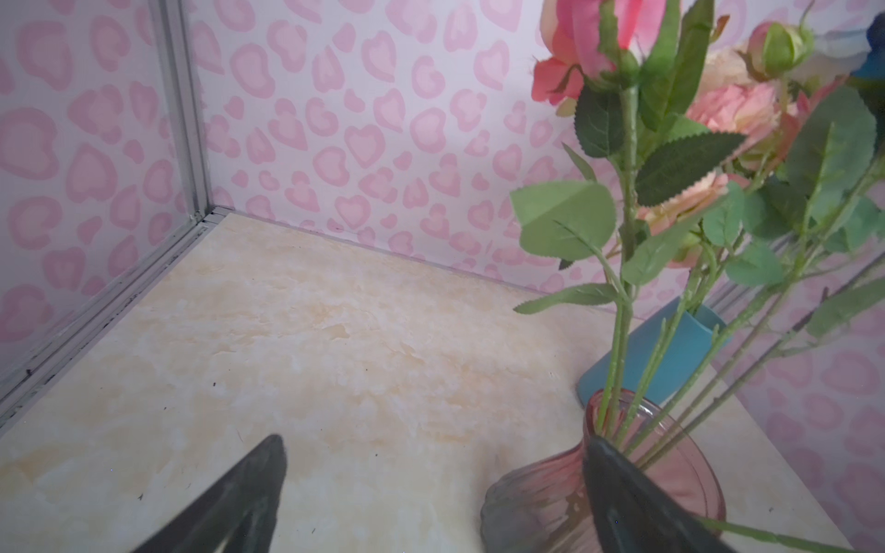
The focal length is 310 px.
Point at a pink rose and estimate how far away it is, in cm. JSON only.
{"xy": [735, 108], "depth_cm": 20.0}
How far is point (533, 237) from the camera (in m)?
0.140
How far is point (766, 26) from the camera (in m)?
0.192
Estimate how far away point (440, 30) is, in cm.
47.9
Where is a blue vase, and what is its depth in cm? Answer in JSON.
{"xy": [693, 340], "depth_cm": 38.9}
